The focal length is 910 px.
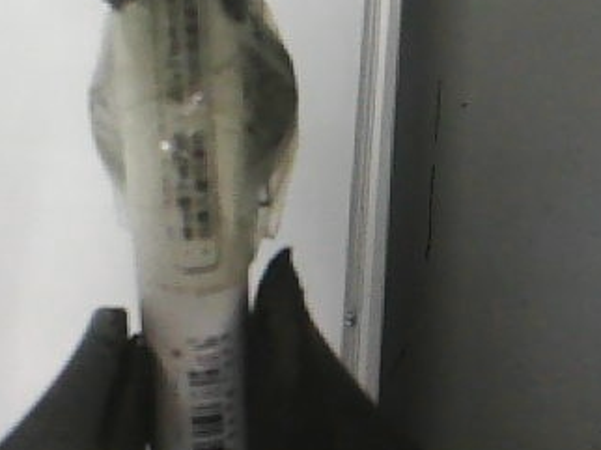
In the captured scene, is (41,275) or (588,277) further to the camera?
(588,277)

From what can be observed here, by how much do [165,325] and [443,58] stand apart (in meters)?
0.99

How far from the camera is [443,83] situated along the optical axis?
1.05 metres

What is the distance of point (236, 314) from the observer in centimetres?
11.3

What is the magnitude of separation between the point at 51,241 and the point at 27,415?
0.727 feet

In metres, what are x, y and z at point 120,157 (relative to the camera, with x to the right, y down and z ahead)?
(-0.021, -0.008, 0.108)

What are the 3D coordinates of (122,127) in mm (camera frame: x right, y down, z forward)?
(-21, -11, 106)

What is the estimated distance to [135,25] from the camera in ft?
0.33

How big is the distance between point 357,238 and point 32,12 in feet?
0.51

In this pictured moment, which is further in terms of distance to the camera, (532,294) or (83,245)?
(532,294)

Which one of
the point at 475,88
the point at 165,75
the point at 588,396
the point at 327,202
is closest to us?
the point at 165,75

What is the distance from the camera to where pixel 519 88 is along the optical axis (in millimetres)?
1017

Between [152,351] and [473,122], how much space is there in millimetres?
958

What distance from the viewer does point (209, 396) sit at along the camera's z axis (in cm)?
11.2

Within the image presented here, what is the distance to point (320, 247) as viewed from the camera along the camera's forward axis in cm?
36.2

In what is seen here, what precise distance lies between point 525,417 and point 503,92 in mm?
344

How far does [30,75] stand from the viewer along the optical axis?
0.30 m

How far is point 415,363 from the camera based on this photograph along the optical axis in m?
1.05

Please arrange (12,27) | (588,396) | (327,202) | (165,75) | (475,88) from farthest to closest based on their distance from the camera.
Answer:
(475,88)
(588,396)
(327,202)
(12,27)
(165,75)

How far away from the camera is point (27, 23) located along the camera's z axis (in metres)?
0.29

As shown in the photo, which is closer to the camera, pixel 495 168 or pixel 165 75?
pixel 165 75

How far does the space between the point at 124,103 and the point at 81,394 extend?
1.32 inches

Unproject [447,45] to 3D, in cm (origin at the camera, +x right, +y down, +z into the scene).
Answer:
(16.6, -20.5, 105.8)
